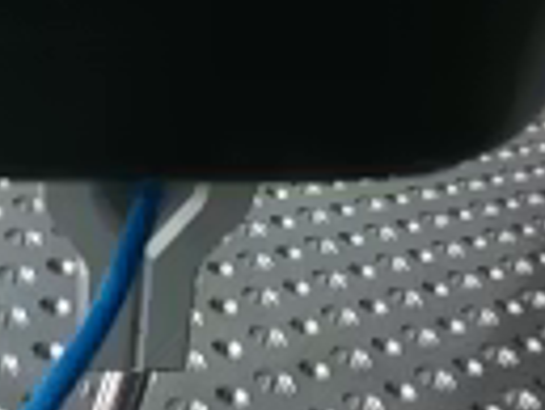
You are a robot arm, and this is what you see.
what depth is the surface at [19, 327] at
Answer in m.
roughly 0.267 m
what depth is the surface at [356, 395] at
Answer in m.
roughly 0.289 m
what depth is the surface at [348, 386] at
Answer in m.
roughly 0.290 m
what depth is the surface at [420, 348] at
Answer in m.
roughly 0.319 m
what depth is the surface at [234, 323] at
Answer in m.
roughly 0.301 m
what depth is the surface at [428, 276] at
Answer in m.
roughly 0.360 m
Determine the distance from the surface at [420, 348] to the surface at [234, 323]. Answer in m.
roughly 0.048 m
